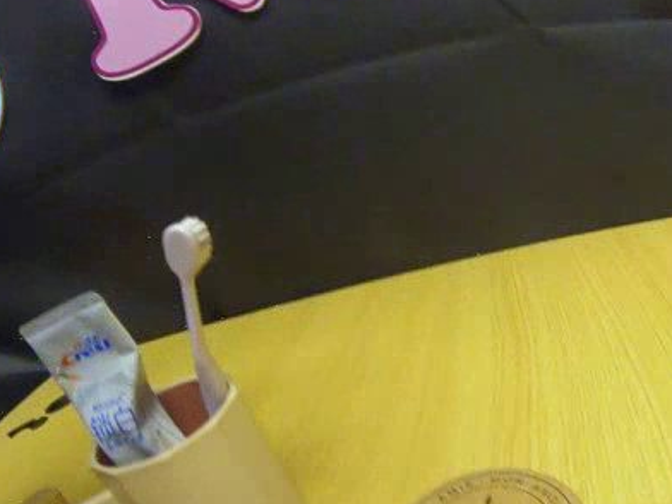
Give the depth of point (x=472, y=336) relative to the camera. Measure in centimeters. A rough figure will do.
38 cm.
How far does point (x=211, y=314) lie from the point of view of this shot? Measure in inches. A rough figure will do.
24 in.
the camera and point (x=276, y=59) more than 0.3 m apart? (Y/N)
Y.
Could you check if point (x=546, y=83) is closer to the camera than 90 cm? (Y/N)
Y.
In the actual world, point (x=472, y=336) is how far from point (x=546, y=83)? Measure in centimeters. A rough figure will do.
27 cm.
